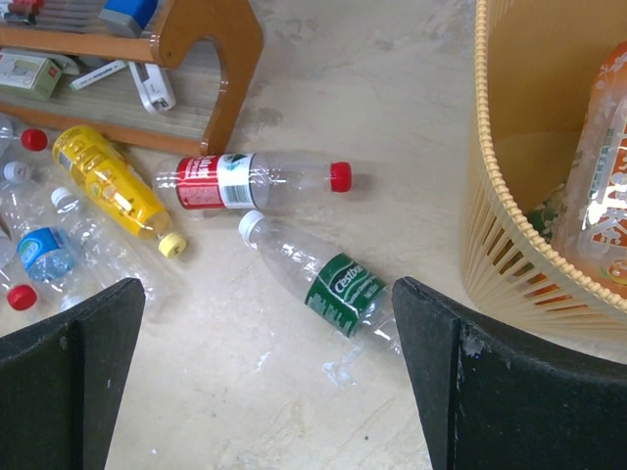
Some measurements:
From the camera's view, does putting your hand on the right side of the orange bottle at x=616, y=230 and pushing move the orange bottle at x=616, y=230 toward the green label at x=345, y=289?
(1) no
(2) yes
2
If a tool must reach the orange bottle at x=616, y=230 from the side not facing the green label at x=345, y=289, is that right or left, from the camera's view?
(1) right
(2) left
1
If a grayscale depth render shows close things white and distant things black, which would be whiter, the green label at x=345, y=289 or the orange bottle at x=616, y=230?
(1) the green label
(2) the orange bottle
2
